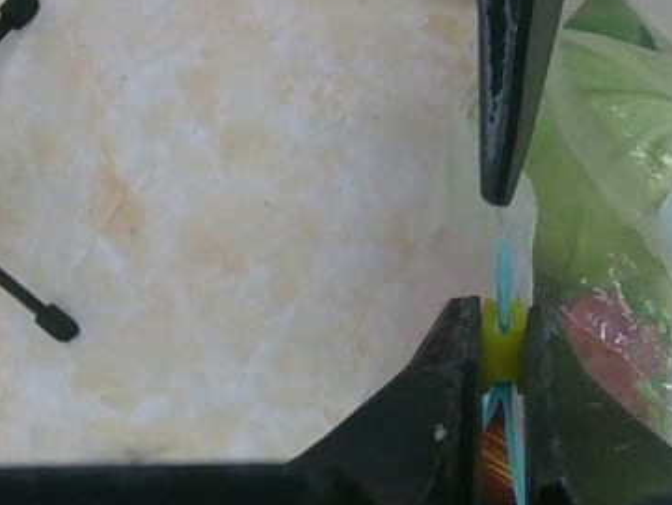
Operator: Depth ordering question: point (120,71) in front of point (516,60) relative to the camera?
(A) No (B) Yes
Robot: (A) No
Operator: Depth ordering question: point (443,410) in front of point (94,403) relative to the camera?
(A) No (B) Yes
Robot: (B) Yes
Operator: Depth ordering question: point (30,455) in front of point (434,120) relative to the camera?
(A) Yes (B) No
Robot: (B) No
